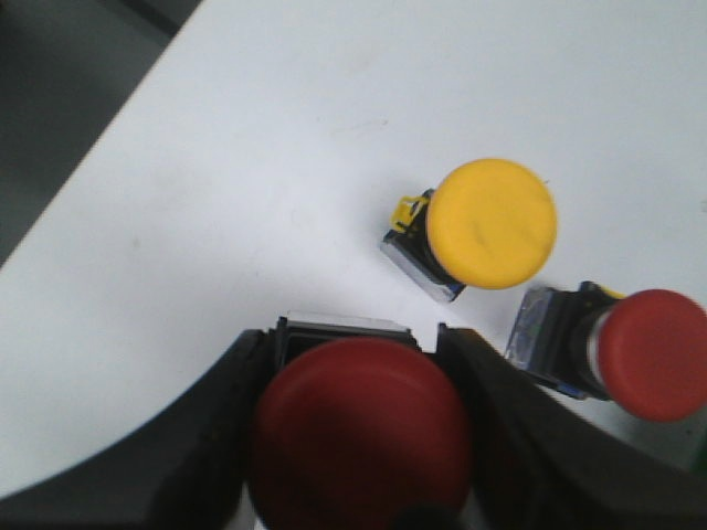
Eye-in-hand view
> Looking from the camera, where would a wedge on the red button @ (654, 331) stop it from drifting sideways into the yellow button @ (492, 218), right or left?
Left.
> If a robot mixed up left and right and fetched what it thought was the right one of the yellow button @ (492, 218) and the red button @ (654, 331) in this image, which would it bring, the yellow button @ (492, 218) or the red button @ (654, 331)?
The yellow button.
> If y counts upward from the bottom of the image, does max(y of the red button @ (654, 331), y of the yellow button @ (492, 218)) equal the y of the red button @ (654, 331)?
No.
